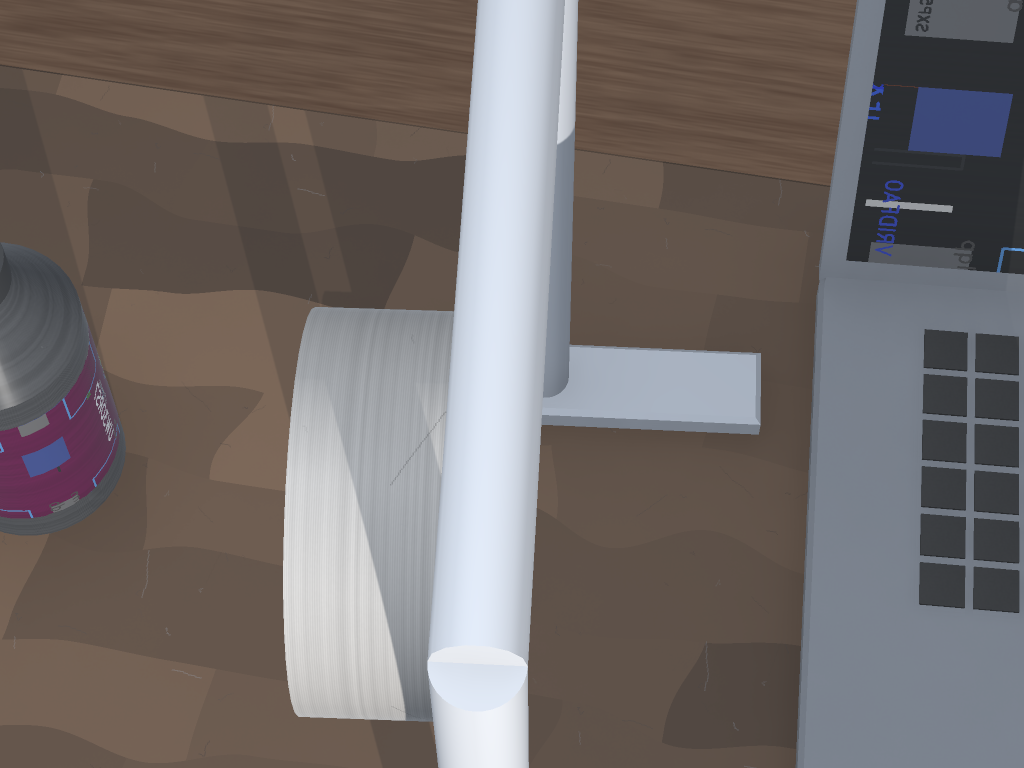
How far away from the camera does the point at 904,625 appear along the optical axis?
0.85 m

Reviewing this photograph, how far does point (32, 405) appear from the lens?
0.80 m

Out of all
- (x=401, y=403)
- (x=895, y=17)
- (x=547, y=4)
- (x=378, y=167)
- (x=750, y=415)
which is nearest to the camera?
(x=547, y=4)

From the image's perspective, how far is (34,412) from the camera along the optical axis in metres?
0.81

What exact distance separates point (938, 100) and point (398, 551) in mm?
397

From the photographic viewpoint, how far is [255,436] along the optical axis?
35.41 inches

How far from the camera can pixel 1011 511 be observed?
0.87 m

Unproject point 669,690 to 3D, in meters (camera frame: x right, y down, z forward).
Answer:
(0.055, 0.108, 0.851)

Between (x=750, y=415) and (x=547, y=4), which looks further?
(x=750, y=415)

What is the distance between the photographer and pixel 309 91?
175.4 cm

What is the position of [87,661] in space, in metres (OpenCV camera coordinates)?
(-0.151, 0.098, 0.858)

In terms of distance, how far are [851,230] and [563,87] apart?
213 millimetres

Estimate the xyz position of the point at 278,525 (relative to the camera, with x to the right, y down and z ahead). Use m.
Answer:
(-0.085, 0.052, 0.882)

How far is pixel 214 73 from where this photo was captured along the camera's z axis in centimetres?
176.2

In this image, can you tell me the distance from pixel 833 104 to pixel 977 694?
0.96 m

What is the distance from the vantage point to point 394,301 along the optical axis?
92.6 centimetres

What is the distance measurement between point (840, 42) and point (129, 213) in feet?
3.05

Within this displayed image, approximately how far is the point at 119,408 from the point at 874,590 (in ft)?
0.94

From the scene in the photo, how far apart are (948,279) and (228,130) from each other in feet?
0.95

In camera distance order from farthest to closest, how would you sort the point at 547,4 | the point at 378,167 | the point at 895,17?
the point at 378,167, the point at 895,17, the point at 547,4

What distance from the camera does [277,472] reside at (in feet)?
2.93

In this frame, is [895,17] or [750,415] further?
[750,415]

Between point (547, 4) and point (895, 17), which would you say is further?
point (895, 17)
